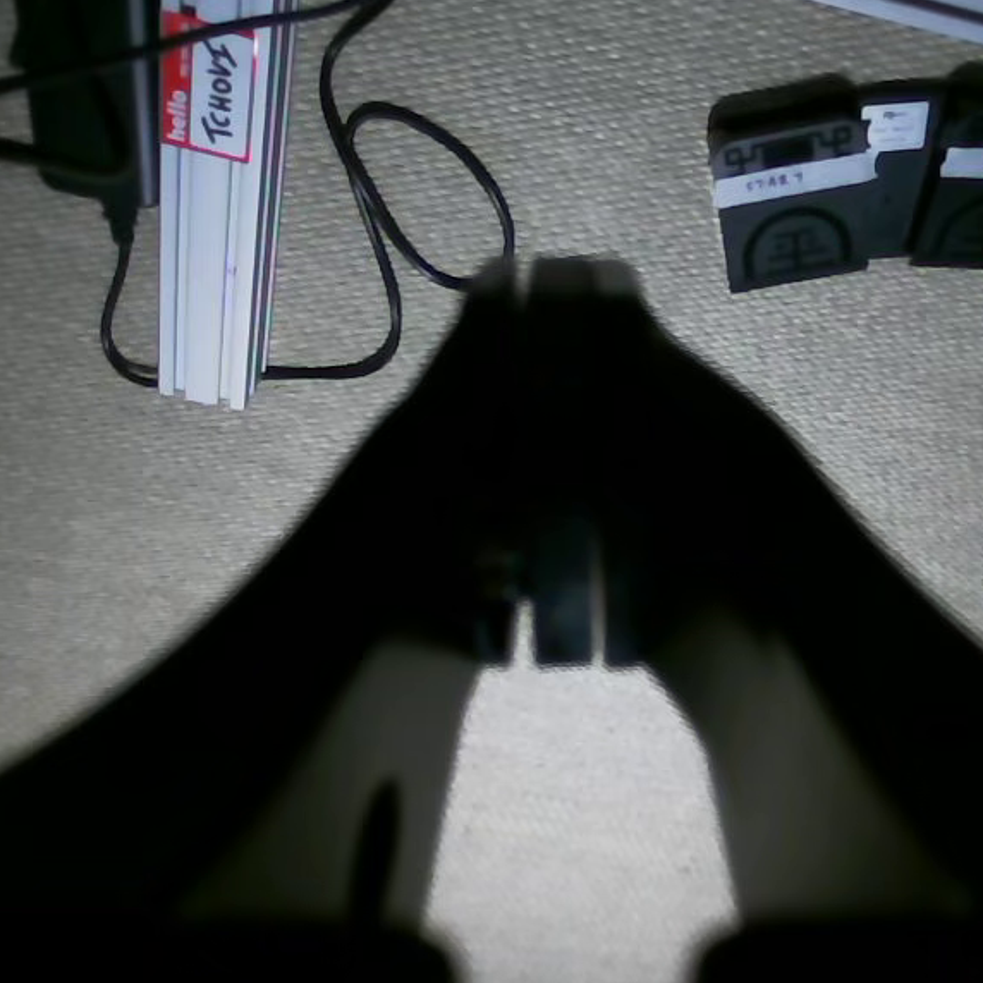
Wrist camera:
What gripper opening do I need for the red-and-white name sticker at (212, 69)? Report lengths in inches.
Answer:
A gripper closing on the red-and-white name sticker at (212, 69) needs an opening of about 2.1 in.
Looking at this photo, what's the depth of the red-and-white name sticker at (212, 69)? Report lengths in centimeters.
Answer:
In this image, the depth of the red-and-white name sticker at (212, 69) is roughly 52.7 cm.
